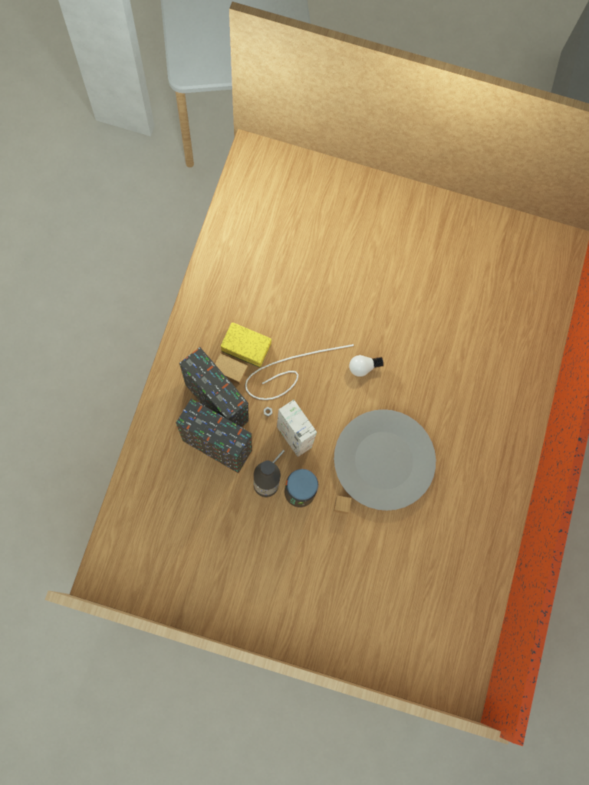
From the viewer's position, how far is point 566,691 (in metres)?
2.56

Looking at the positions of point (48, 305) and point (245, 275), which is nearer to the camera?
point (245, 275)

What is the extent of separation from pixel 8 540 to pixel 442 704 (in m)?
1.40

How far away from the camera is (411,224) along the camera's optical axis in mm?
2222

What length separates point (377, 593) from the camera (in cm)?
197.5

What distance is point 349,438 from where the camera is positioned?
2053mm

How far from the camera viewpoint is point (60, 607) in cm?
255.6

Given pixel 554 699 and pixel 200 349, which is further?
pixel 554 699

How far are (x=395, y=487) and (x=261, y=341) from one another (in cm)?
47.2

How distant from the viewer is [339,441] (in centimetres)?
204.5

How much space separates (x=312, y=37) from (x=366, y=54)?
121mm

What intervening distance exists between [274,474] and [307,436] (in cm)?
11.0

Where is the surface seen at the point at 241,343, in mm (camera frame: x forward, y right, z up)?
(2078, -127, 117)

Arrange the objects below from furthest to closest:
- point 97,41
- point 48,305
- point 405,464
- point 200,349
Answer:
point 48,305 > point 97,41 > point 405,464 > point 200,349

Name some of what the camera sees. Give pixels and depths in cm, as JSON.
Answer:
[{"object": "bulb", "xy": [364, 365], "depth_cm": 206.5}]

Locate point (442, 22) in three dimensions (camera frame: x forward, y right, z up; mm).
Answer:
(3153, 543, 1354)

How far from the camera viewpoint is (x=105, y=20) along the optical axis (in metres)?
2.43

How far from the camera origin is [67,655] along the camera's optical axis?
8.274 feet
